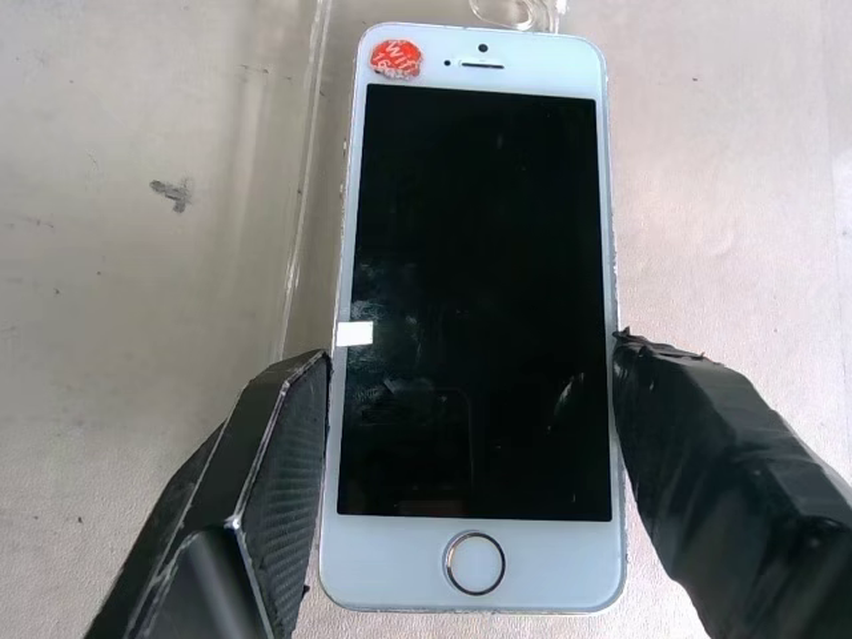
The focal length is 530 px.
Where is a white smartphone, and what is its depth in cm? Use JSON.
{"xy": [471, 498], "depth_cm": 9.2}
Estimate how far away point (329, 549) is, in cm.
9.4
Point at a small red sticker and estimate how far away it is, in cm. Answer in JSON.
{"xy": [394, 59], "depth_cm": 11.0}
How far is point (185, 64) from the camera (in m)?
0.122
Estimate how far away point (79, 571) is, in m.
0.100
